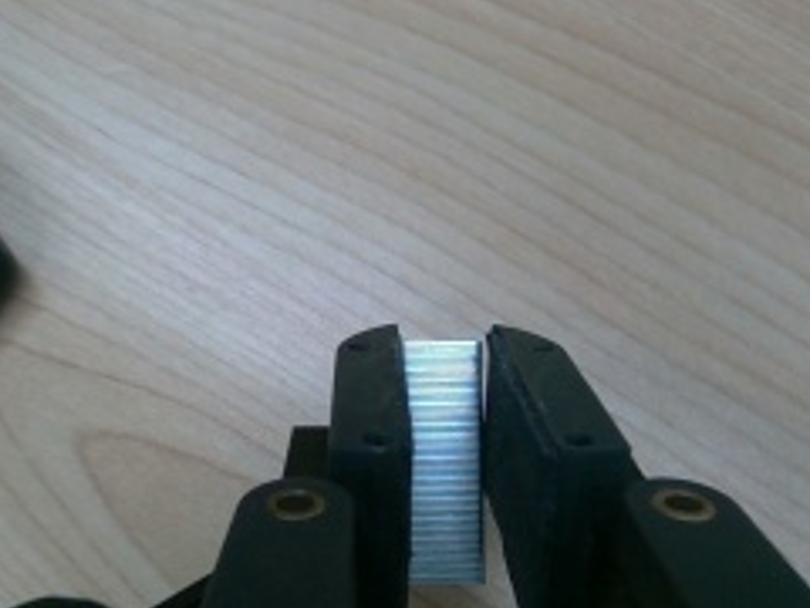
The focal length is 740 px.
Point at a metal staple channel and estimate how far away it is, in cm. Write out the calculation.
Pixel: (443, 363)
Edge pixels: (443, 342), (447, 582)
Apparent size = √((447 − 443)² + (582 − 342)²) = 240 px
Physical size ≈ 3.2 cm
Depth = focal length × physical size ÷ apparent size = 740 × 3.2 ÷ 240 = 9.9 cm
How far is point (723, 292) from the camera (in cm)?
13.6
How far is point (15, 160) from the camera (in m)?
0.15
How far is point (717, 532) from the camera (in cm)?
6.5
